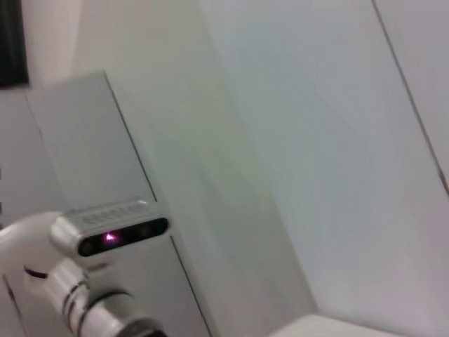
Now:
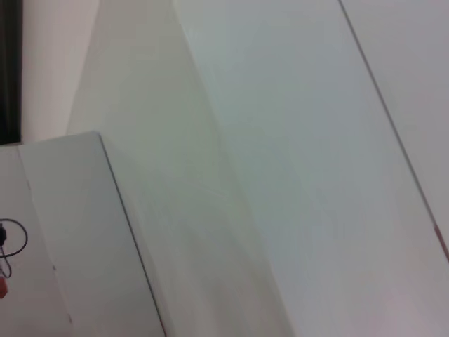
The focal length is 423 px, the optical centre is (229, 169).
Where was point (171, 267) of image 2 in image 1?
[184, 204]
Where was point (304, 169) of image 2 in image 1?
[310, 112]
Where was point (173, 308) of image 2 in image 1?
[188, 241]
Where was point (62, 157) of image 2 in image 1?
[70, 98]
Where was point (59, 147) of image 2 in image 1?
[66, 88]
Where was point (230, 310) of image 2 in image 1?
[241, 244]
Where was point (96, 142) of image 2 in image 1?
[102, 81]
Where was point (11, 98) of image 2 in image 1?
[14, 35]
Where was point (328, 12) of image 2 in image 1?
out of view
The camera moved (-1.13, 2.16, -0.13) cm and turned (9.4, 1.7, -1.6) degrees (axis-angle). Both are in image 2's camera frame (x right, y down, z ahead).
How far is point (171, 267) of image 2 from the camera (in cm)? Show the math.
Match in image 1: (184, 204)
Lens distortion: small
With the camera's turn undone = (184, 204) rotated by (-9.4, -1.7, 1.6) degrees = (168, 274)
Parallax in y = 274 - 267 = 7 px, too small to triangulate
Estimated depth ≈ 127.3 cm
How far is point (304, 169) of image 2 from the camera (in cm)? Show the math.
Match in image 1: (310, 112)
Lens distortion: small
With the camera's turn undone = (310, 112) rotated by (-9.4, -1.7, 1.6) degrees = (297, 184)
Parallax in y = 184 - 169 = 15 px
Pixels from centre = 184 - 169 = 15 px
Depth = (focal length × move down - pixels from centre × move ahead) / parallax = (423 × 2.16 - 15 × (-0.13)) / 15 = (913.68 - (-1.95)) / 15 = 915.63 / 15 = 61.0 cm
